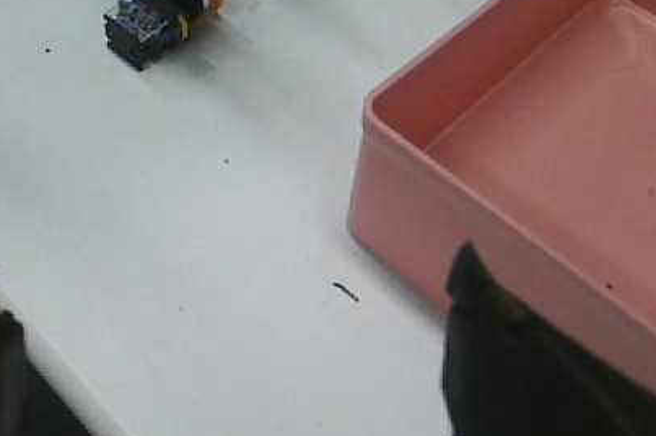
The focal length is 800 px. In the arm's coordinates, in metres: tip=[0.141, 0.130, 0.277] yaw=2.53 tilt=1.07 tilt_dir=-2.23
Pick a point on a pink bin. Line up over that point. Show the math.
Pink bin: pixel (564, 132)
Where the gripper would land: below the image
Error right in the image: about 0.229 m
Error up in the image: about 0.264 m
Image right, in the arm's axes = (cos(yaw), sin(yaw)) = (cos(2.53), sin(2.53)) = (-0.819, 0.574)
Image up, in the arm's axes = (-sin(yaw), cos(yaw)) = (-0.574, -0.819)
Move = error right * image right + error up * image up = 0.229 * (-0.819, 0.574) + 0.264 * (-0.574, -0.819) = (-0.339, -0.085) m
Goal = tip + move = (0.141, 0.130) + (-0.339, -0.085) = (-0.198, 0.045) m
Distance to move = sqrt((-0.339)^2 + (-0.085)^2) = 0.349 m
Lined up to begin with (within 0.02 m)? 0.349 >= 0.02, so no
